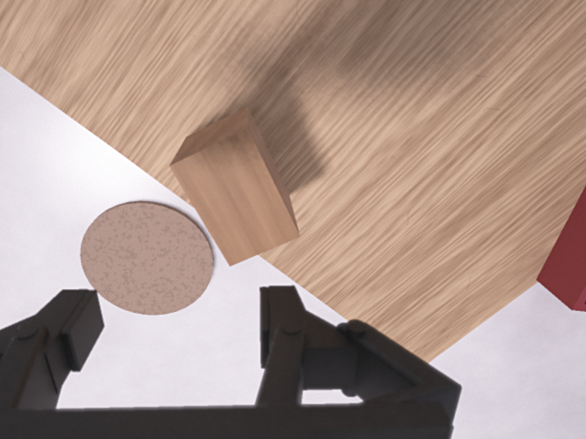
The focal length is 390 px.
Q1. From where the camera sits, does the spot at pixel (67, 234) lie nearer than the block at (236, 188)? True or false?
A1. False

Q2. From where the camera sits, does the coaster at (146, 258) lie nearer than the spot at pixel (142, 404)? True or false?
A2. True

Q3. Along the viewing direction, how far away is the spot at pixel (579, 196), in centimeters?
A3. 28 cm

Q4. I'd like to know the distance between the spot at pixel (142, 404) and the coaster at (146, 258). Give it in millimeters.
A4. 148 mm

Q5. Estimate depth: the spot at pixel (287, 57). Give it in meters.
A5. 0.22 m

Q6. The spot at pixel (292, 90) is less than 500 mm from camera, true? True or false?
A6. True

